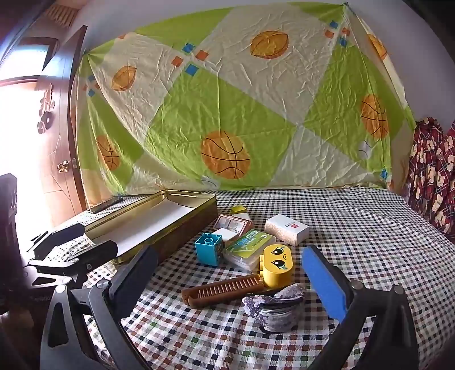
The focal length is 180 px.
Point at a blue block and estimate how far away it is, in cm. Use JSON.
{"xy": [209, 246], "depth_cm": 23.5}
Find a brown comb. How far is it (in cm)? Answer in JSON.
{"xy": [225, 291], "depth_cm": 18.8}
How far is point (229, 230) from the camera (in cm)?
29.2
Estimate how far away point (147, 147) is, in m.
0.584
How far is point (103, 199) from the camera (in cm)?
72.3
